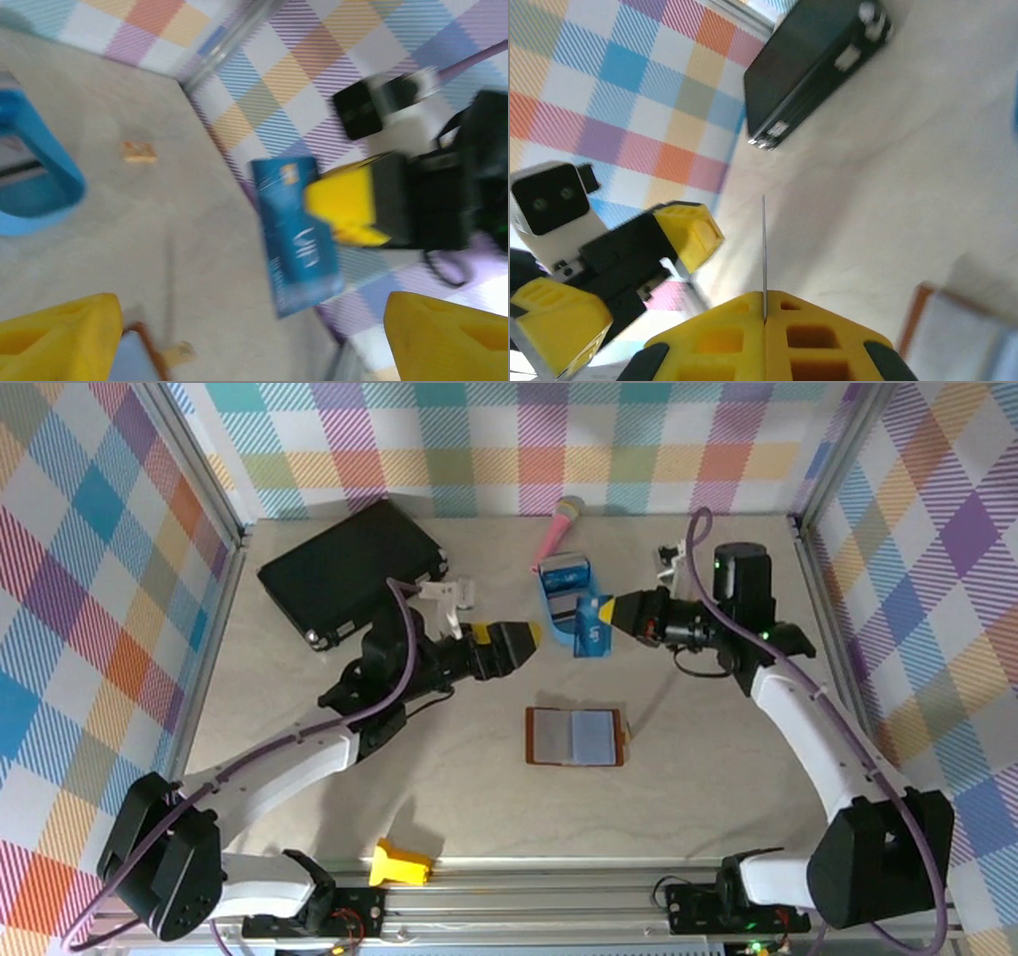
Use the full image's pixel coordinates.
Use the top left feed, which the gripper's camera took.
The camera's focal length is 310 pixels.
remaining TCP advance to the blue card near (297, 238): 3.1 inches
left or right from the jaws to the blue card near (297, 238): Right
